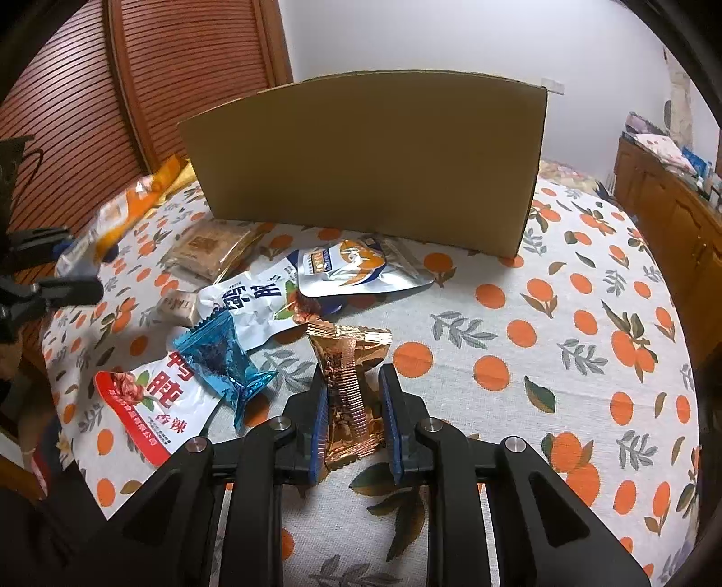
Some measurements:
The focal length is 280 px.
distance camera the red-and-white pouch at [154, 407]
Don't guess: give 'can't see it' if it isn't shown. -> 11.3 centimeters
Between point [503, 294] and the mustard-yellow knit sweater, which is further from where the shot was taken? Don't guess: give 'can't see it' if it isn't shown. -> can't see it
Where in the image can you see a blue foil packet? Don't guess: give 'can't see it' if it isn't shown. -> [221, 357]
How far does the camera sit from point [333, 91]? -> 13.5 centimeters
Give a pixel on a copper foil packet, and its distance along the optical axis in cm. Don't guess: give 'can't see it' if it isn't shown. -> [350, 389], 10.7 centimeters
